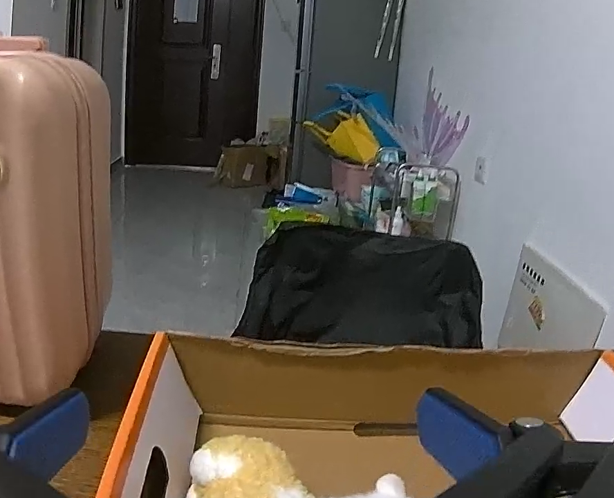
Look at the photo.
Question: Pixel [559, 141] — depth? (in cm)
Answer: Around 123 centimeters.

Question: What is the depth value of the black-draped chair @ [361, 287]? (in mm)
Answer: Maybe 1115 millimeters.

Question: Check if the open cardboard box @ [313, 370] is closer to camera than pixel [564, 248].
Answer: Yep

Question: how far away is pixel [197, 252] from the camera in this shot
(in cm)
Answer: The depth is 275 centimeters.

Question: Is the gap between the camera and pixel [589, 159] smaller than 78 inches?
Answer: Yep

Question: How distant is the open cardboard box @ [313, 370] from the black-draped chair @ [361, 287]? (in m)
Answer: I get 0.80 meters.

